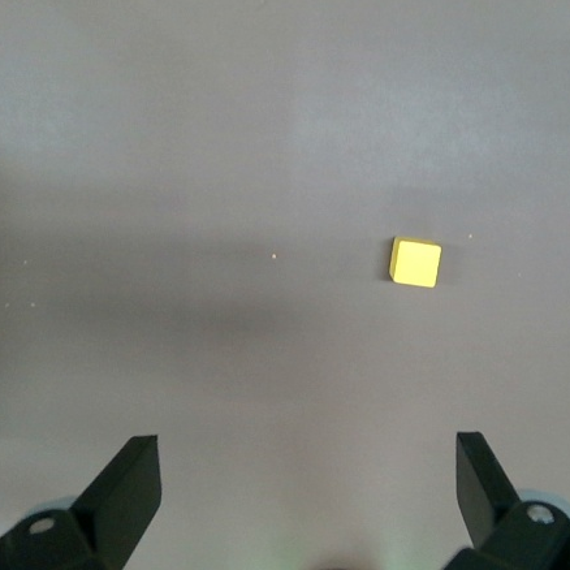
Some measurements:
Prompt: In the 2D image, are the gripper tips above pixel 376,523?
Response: Yes.

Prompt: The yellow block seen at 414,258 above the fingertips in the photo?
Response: Yes.

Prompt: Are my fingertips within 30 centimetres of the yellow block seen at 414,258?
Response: No.

